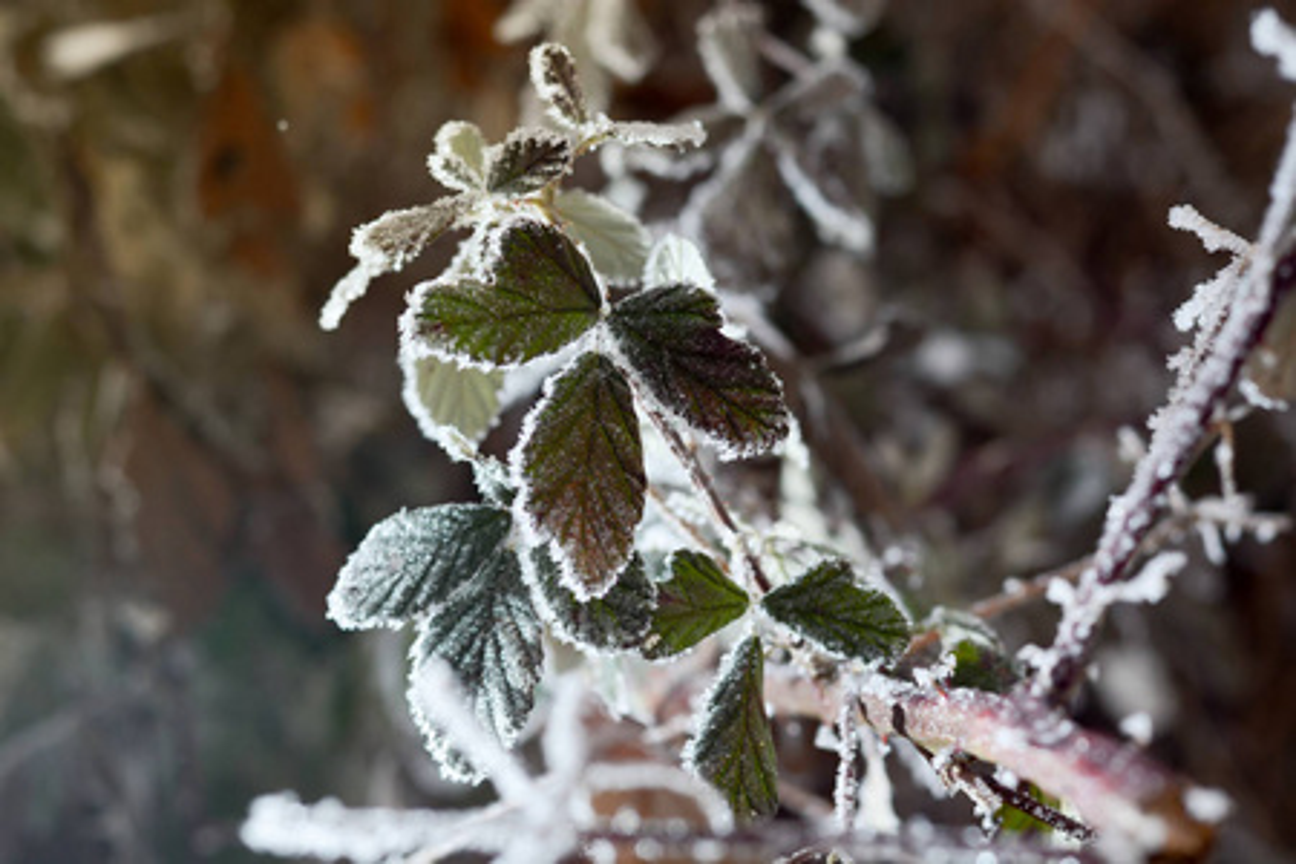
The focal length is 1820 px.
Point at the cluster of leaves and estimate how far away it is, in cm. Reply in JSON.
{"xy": [580, 447], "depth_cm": 28.7}
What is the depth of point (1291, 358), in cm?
35.9
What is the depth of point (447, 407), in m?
0.33
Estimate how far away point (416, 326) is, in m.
0.28
